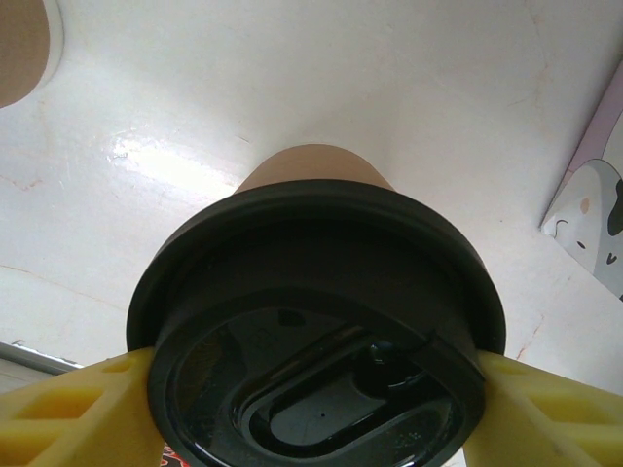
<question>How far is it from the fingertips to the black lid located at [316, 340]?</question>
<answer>About 2.7 cm straight-line.</answer>
